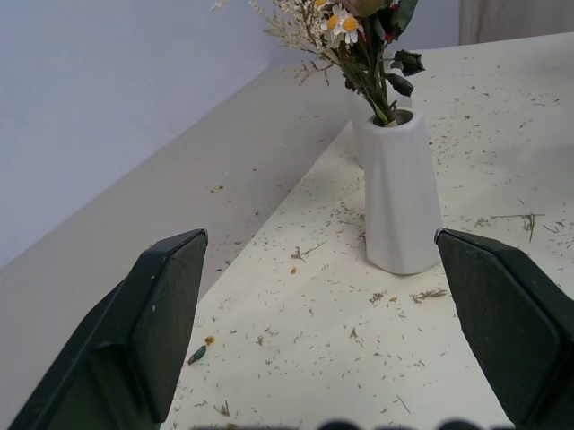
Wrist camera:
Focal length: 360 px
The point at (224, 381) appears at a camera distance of 29.7 centimetres.
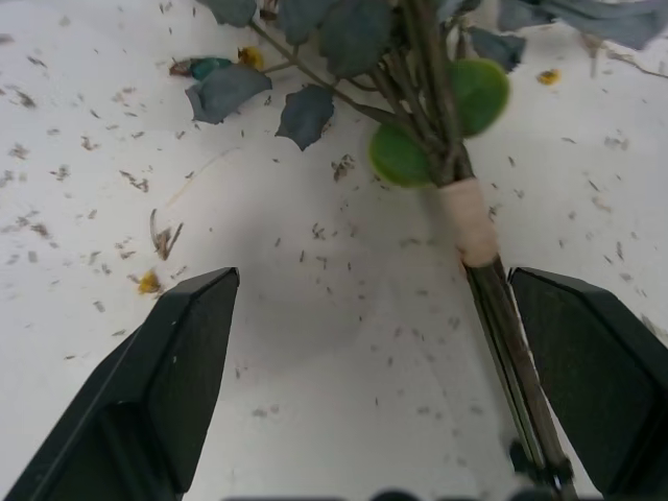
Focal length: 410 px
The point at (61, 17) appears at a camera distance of 16.0 centimetres.
